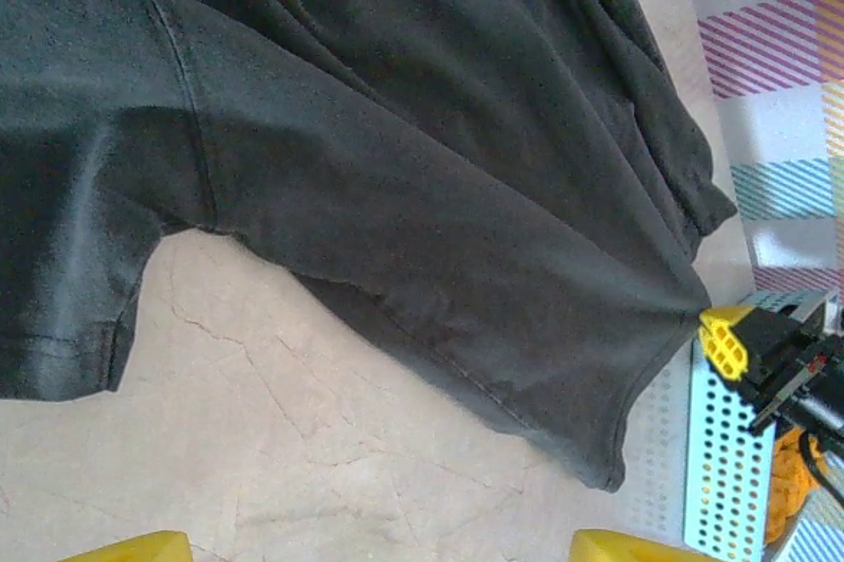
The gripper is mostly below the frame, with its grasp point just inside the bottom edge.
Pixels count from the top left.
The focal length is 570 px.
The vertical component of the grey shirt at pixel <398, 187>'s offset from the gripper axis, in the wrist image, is 22 mm up.
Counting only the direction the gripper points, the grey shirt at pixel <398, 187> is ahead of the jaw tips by 208 mm.
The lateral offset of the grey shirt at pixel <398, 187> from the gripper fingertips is 11 mm right.
